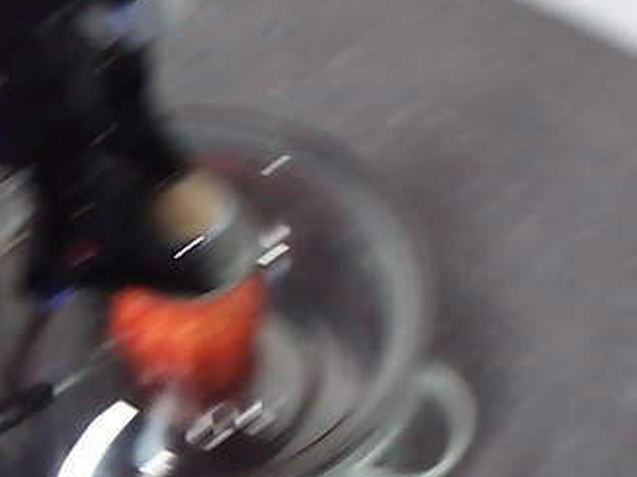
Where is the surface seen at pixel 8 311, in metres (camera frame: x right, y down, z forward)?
(-0.166, 0.039, 0.486)

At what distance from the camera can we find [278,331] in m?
0.552

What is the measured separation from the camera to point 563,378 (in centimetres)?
57.4

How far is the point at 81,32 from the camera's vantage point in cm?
30.9

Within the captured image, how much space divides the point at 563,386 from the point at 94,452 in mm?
294

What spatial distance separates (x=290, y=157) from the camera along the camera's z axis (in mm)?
495

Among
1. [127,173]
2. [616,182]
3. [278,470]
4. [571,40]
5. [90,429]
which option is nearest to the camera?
[127,173]

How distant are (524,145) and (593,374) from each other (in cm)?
20.8

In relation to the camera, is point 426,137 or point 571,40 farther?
point 571,40

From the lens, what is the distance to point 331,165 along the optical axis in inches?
19.34

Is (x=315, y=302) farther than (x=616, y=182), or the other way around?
(x=616, y=182)

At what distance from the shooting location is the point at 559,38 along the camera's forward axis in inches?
31.05

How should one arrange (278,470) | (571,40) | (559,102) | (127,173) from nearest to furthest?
(127,173)
(278,470)
(559,102)
(571,40)

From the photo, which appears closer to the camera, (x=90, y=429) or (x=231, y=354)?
(x=231, y=354)

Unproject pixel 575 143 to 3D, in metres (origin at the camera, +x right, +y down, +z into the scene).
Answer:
(0.209, -0.077, 0.705)

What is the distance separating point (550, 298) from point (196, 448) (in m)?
0.266

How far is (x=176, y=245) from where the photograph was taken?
392 millimetres

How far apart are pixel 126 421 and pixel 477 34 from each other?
0.471 meters

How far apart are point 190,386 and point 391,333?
0.122 m

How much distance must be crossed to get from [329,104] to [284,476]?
394 millimetres

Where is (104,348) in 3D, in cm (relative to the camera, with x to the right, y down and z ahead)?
(-12.8, 6.6, 53.6)

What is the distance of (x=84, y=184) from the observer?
0.348 metres

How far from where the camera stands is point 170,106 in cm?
70.8
